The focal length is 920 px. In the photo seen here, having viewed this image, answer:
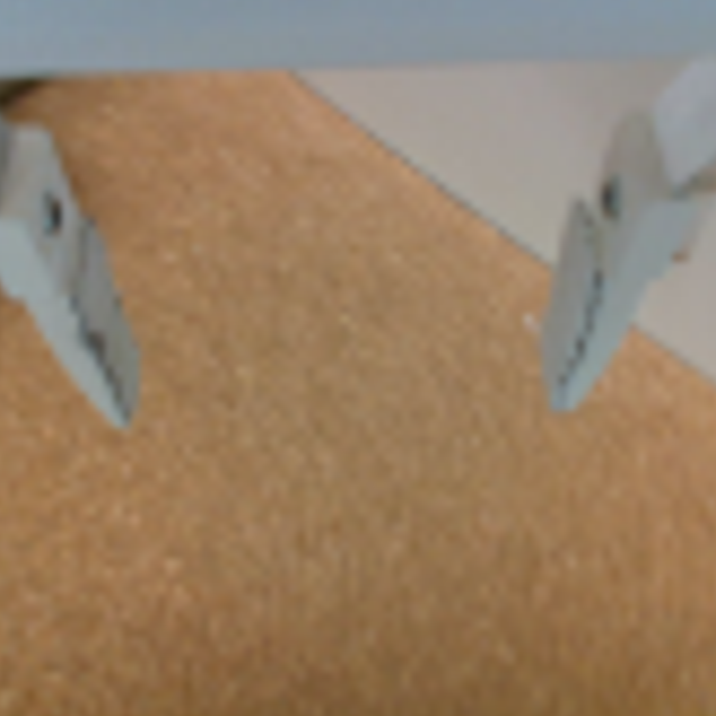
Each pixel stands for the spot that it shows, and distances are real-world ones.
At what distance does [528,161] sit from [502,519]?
16.9cm

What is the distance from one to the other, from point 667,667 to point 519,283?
7.45 inches

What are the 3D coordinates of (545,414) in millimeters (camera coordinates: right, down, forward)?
(89, 27, 433)

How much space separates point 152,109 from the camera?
0.468 metres

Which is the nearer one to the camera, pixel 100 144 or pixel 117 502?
pixel 117 502

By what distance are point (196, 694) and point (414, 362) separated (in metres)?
0.173

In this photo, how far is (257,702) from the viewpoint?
354 mm

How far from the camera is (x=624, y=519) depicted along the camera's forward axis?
41.8cm

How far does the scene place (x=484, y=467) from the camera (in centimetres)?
41.6

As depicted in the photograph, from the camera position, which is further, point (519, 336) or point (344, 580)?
point (519, 336)

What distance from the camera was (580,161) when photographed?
423mm

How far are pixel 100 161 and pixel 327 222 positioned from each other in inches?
4.45

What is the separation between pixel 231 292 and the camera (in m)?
0.430

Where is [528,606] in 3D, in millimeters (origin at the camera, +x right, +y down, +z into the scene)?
(72, 106, 391)

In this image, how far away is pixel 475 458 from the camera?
1.369 feet

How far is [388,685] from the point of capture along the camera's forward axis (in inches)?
14.38

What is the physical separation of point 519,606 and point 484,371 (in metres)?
0.111

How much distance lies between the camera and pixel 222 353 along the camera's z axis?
0.416 meters

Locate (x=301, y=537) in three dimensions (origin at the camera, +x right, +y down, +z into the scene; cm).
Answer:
(-2.4, 7.6, 38.7)

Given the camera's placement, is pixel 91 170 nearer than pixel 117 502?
No

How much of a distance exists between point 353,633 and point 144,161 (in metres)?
0.246
